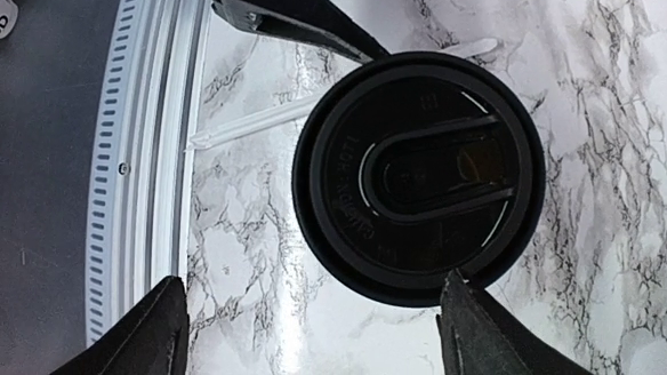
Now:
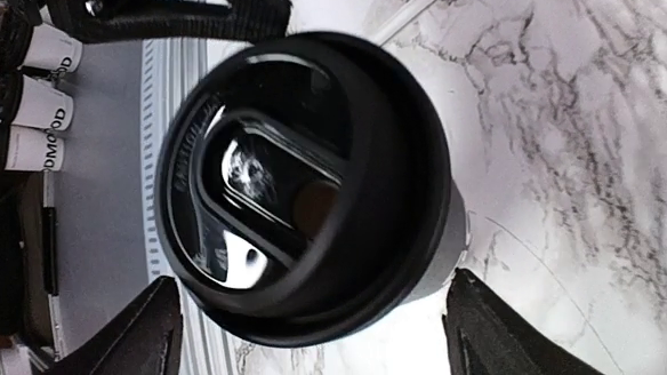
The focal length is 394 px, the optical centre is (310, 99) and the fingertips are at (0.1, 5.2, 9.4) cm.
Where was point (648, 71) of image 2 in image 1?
[613, 171]
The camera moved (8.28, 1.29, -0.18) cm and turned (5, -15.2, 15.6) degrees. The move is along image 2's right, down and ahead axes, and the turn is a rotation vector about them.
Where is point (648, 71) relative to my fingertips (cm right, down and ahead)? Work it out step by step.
Match in image 1: (613, 171)
Lens distortion: too large to triangulate
Depth by eye: about 13.5 cm
Right of the camera: about 15.6 cm
Down from the camera: about -1.3 cm
From the fingertips = (right, down, depth) - fingertips = (15.6, -1.3, 13.5) - (0.1, 5.2, 9.4) = (15.5, -6.5, 4.1) cm
Between the fingers? no
